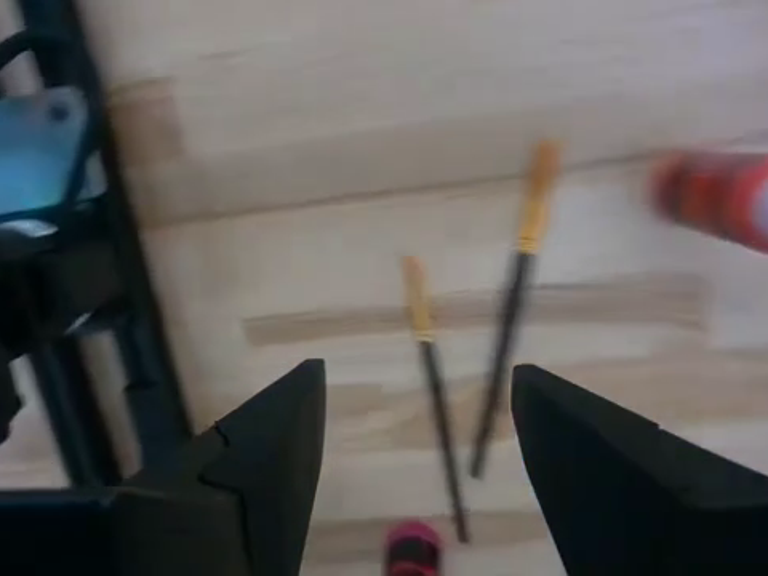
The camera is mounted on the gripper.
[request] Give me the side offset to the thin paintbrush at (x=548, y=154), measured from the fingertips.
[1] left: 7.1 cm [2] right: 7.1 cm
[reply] [2]
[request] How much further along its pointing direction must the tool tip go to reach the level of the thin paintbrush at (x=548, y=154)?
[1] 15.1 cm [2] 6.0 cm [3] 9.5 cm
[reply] [1]
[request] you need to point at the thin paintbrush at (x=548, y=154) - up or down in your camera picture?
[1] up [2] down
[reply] [1]
